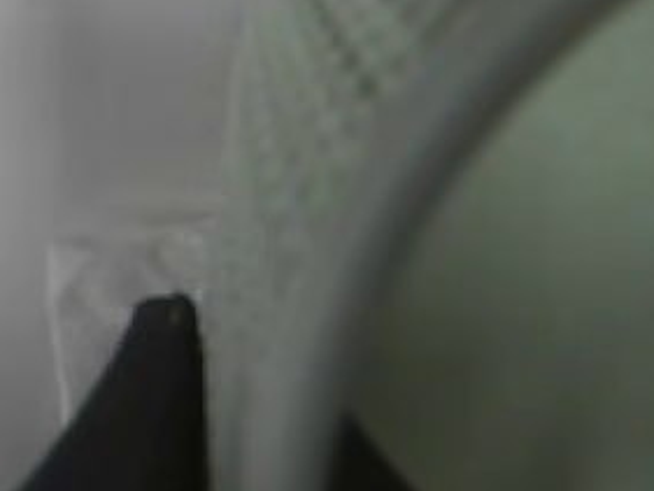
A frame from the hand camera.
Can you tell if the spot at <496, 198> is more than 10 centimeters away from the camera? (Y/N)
Y
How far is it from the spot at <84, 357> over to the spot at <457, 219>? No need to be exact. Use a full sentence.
The straight-line distance between the spot at <84, 357> and the spot at <457, 219> is 7 centimeters.
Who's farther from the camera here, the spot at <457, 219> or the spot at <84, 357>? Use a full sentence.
Of the spot at <457, 219> and the spot at <84, 357>, the one farther from the camera is the spot at <84, 357>.
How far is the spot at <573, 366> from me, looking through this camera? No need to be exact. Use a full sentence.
The distance between the lens and the spot at <573, 366> is 17 centimeters.
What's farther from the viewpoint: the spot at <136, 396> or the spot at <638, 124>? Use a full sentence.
Of the spot at <136, 396> and the spot at <638, 124>, the more distant from the viewpoint is the spot at <638, 124>.
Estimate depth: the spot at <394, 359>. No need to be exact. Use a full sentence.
The spot at <394, 359> lies at roughly 16 centimeters from the camera.
